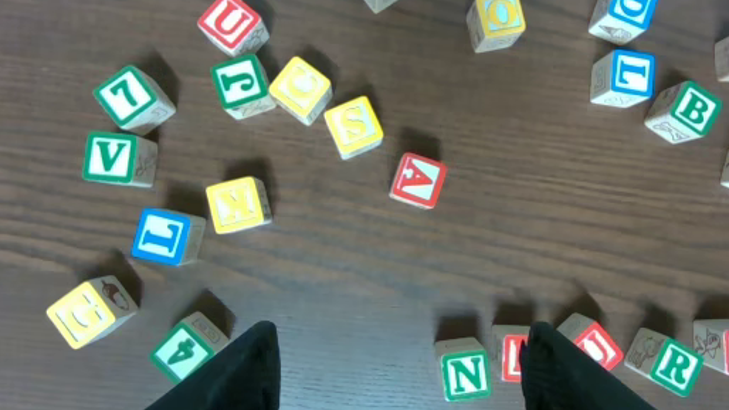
Pick the nearer of point <651, 119> and point <227, 406>.
Answer:
point <227, 406>
Please report the distance between the lens and point <84, 81>. Report lengths in inches. Just the number.
Answer:
12.8
Depth estimate for point <273, 234>, please. Report lengths in inches. Just the number.
Answer:
12.7
